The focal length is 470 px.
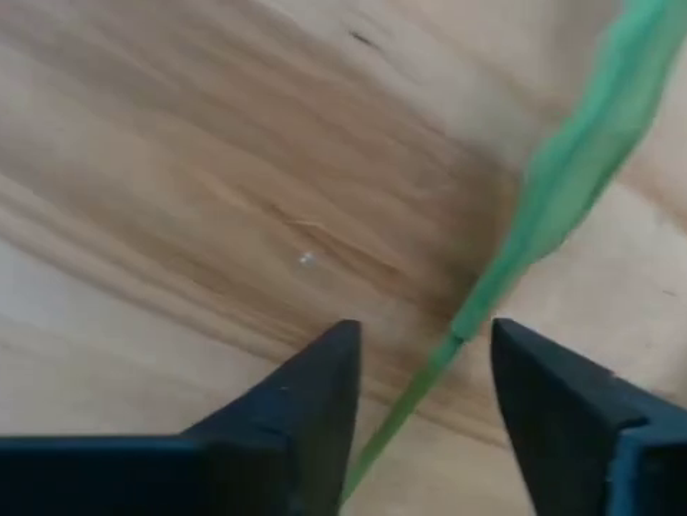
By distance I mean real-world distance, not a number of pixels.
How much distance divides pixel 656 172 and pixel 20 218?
12.7 centimetres

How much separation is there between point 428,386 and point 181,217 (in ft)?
0.214

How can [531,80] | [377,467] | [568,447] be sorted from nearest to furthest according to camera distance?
[568,447], [531,80], [377,467]

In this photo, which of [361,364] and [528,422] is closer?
[528,422]

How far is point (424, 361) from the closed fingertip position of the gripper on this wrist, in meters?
0.006

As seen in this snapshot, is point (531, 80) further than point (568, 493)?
Yes

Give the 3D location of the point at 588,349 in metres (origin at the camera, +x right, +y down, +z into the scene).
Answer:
(0.062, 0.023, 0.112)

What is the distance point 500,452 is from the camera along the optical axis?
118 millimetres

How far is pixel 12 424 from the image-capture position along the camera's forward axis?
93mm

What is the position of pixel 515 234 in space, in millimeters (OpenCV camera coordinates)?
(37, -5, 97)

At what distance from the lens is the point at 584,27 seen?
0.087 meters

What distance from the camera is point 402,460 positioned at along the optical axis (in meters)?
0.113

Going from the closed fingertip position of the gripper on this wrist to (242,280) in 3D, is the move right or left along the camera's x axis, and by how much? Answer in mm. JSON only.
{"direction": "left", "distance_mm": 40}

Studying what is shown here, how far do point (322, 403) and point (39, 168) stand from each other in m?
0.060

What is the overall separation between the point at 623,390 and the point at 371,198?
0.179 ft

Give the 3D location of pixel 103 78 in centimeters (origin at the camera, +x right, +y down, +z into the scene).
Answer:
(-3.8, -2.9, 7.8)

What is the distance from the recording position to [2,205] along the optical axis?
0.267 ft

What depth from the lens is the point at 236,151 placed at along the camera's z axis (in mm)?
85

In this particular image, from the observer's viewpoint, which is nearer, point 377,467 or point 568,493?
point 568,493

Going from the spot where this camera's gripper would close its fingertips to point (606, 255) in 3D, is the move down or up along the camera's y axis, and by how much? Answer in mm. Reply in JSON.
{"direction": "up", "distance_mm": 20}

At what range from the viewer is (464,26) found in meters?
0.084

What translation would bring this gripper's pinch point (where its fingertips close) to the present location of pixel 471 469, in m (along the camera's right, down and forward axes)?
(0.012, 0.036, 0.010)

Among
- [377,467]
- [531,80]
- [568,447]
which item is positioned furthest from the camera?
[377,467]

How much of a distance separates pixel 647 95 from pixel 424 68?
0.153 ft

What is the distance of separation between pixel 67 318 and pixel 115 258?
14mm

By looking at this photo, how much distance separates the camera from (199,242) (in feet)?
0.290

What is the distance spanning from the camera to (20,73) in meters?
0.076
